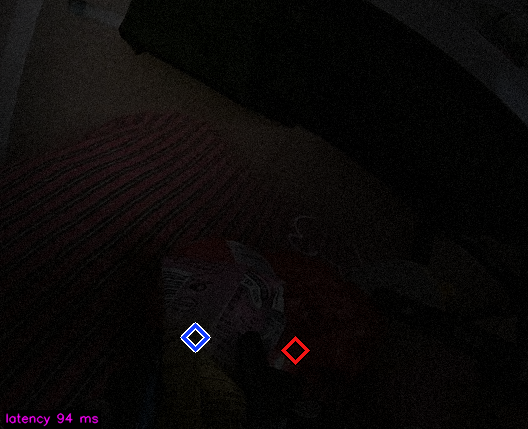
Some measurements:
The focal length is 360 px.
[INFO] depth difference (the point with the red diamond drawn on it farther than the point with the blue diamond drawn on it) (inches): 4
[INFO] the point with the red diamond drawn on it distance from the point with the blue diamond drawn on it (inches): 5
